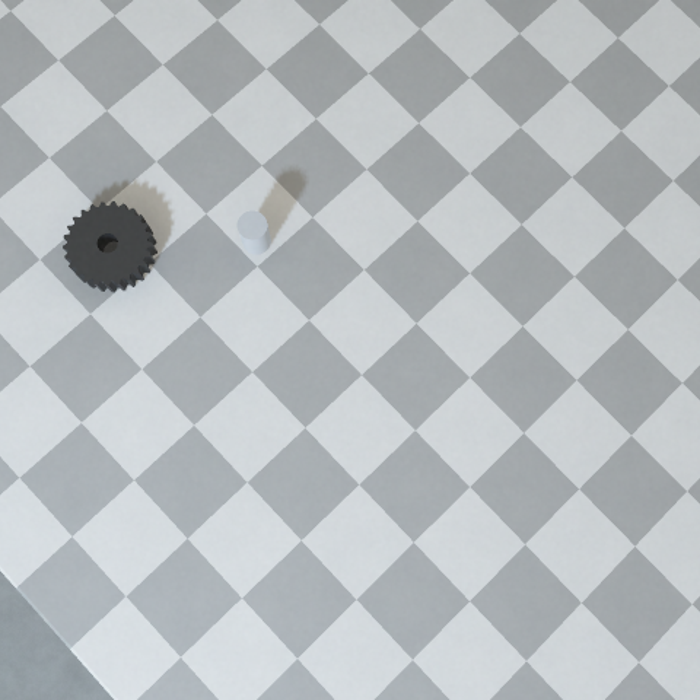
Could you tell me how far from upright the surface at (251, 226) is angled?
Roughly 90 degrees.

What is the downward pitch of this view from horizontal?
Roughly 79 degrees.

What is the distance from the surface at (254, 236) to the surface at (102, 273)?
Roughly 9cm.

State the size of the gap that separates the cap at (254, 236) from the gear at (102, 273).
Roughly 5cm.

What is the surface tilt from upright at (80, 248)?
Roughly 90 degrees.

